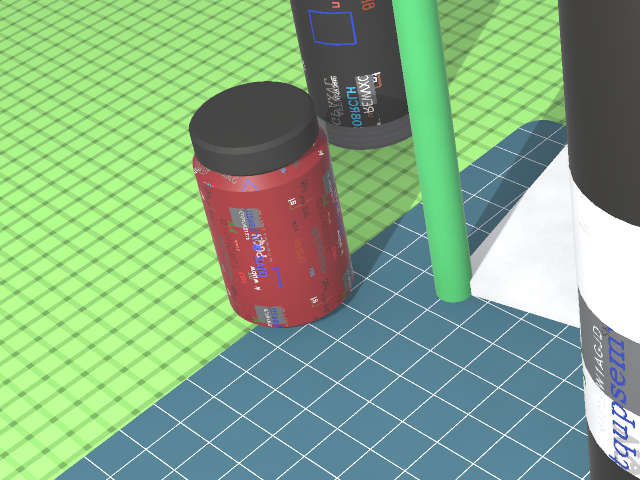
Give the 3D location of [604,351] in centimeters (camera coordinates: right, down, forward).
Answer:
(9.7, 3.8, 46.4)

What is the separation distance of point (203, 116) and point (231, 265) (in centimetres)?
7.0

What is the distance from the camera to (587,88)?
40.2 centimetres

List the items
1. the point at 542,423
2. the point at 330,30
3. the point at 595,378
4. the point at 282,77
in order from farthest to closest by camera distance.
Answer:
the point at 282,77 > the point at 330,30 > the point at 542,423 > the point at 595,378

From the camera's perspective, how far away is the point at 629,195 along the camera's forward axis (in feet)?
1.35

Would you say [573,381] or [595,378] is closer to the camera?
[595,378]

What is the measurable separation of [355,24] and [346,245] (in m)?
0.13

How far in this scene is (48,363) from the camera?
0.66m

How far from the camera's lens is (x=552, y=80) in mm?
776

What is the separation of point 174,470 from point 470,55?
34.4 centimetres

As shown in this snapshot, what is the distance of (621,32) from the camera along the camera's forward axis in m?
0.38

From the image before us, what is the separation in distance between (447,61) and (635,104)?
428mm

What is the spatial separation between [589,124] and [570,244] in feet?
0.79

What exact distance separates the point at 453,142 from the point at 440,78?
0.04 meters

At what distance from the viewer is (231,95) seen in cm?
61.4

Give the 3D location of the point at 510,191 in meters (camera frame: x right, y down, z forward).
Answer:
(0.097, -0.025, 0.698)

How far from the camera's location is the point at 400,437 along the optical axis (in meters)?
0.58

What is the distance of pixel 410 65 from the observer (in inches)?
22.13

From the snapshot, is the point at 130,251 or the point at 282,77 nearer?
the point at 130,251

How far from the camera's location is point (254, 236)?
0.60m

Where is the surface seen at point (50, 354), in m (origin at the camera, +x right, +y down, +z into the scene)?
(-0.130, 0.055, 0.660)

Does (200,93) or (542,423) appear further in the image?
(200,93)

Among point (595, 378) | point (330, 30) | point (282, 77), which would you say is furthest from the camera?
point (282, 77)
